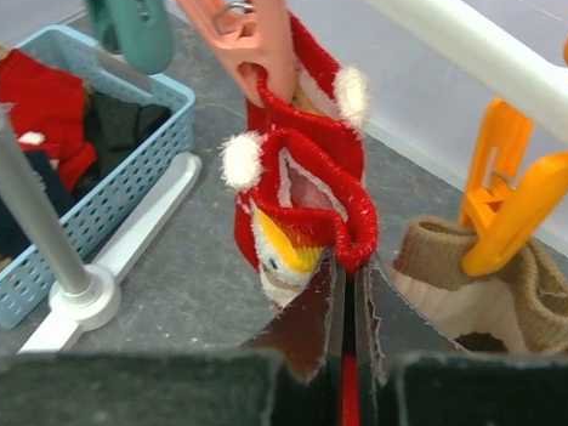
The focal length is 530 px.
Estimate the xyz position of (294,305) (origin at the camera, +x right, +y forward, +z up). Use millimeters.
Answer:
(2, 99, -17)

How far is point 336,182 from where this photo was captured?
14.6 cm

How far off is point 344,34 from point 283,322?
1.937ft

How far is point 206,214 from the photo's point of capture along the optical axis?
23.43 inches

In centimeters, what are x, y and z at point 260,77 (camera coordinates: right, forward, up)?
(-0.6, 14.9, 3.8)

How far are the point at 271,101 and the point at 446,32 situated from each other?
0.200ft

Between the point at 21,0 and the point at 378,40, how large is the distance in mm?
522

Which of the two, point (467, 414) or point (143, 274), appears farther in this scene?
point (143, 274)

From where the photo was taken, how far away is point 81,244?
21.20 inches

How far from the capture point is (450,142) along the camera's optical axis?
0.622 meters

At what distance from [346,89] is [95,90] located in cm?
58.3

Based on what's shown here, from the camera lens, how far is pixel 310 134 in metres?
0.150

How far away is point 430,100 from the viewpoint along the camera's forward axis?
23.71 inches

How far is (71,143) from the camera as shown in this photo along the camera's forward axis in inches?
21.85

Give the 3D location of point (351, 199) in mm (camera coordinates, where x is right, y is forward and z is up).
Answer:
(19, 143, 4)

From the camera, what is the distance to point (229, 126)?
26.22 inches

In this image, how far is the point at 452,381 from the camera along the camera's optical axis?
0.032m

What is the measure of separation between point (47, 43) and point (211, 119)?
0.654 feet

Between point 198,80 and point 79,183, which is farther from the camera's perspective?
point 198,80

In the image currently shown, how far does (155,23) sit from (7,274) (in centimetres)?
39.7

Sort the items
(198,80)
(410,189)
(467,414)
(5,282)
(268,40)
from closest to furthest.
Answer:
(467,414)
(268,40)
(5,282)
(410,189)
(198,80)

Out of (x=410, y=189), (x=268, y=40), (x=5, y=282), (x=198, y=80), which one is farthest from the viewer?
(x=198, y=80)

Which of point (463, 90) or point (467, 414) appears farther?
point (463, 90)
